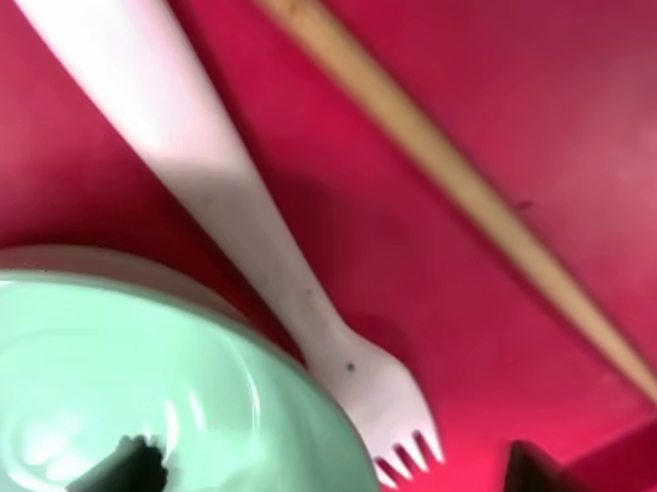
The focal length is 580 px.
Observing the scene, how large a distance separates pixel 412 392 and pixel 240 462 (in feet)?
0.157

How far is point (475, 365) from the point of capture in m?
0.159

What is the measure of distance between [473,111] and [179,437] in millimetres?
105

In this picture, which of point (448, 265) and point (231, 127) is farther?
point (448, 265)

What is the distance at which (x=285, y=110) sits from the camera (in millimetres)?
124

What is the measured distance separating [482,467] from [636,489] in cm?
4.6

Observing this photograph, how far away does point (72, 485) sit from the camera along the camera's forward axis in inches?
5.43

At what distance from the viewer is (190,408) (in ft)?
0.456

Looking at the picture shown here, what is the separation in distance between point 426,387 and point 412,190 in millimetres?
56

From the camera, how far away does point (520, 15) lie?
131mm

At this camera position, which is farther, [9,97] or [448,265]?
[448,265]

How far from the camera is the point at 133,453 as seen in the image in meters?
0.085

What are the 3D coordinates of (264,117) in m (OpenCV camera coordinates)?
(-0.014, -0.027, 0.123)

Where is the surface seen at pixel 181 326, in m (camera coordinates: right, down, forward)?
(-0.033, 0.018, 0.131)

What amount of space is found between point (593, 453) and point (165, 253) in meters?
0.147

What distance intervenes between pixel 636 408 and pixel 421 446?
7.4 centimetres

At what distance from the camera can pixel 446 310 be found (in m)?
0.151

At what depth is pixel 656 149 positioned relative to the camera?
0.152 m

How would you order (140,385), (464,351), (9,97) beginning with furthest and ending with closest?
(464,351) → (140,385) → (9,97)

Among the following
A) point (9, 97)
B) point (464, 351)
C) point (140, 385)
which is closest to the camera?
point (9, 97)

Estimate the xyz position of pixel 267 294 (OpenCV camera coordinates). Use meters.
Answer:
(-0.014, 0.011, 0.133)

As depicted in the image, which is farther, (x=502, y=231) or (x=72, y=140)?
(x=502, y=231)

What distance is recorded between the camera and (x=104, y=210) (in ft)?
0.399
